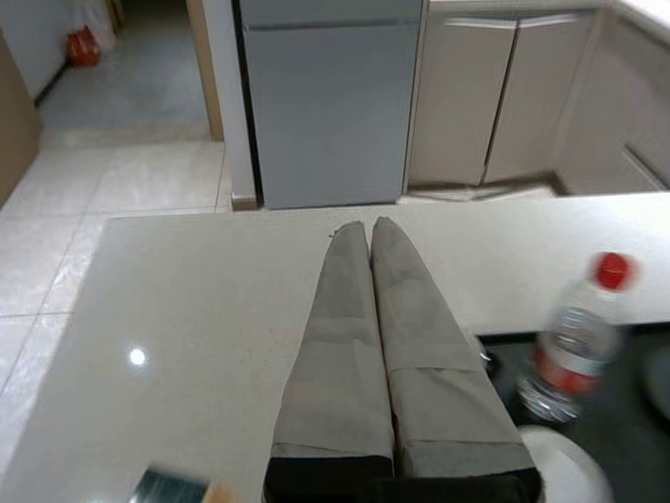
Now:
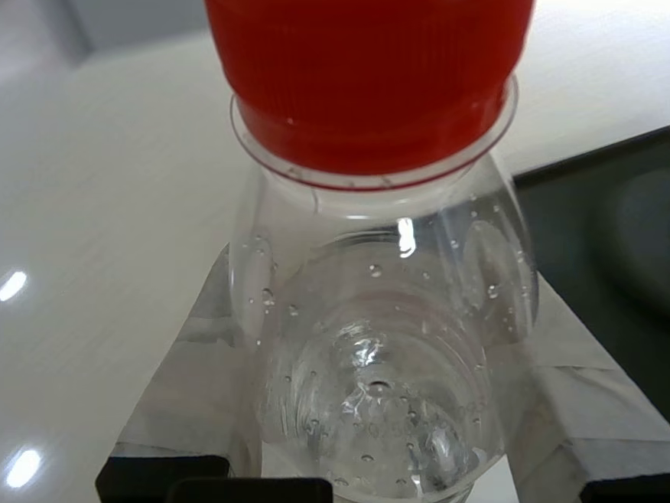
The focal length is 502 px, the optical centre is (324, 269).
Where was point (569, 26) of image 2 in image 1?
[649, 238]
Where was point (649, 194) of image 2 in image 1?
out of view
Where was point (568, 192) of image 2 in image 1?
[626, 345]
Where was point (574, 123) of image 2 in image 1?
[640, 302]
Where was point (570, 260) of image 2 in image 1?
[619, 387]
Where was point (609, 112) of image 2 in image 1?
[668, 301]
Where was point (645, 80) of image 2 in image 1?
out of view
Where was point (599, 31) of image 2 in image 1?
out of view
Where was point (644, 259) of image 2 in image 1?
out of view
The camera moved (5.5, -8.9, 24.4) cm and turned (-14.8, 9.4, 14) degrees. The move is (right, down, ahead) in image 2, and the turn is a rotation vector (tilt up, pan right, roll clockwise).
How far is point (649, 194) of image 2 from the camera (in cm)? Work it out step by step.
Same point in image 1: out of view, so can't triangulate
Depth ≈ 40.3 cm
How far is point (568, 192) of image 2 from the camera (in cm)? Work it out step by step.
Same point in image 1: (626, 345)
Lens distortion: small
With the camera's turn undone = (626, 345) rotated by (14.8, -9.4, -14) degrees = (520, 154)
Disparity in x = 520 - 568 = -48 px
Pixels from centre = 520 - 324 = 196 px
Depth = (focal length * move right - pixels from centre * move ahead) / disparity = (502 * 5.5 - 196 * 24.4) / (-48) = (2761 - 4782.4) / (-48) = -2021.4 / (-48) = 42.1 cm
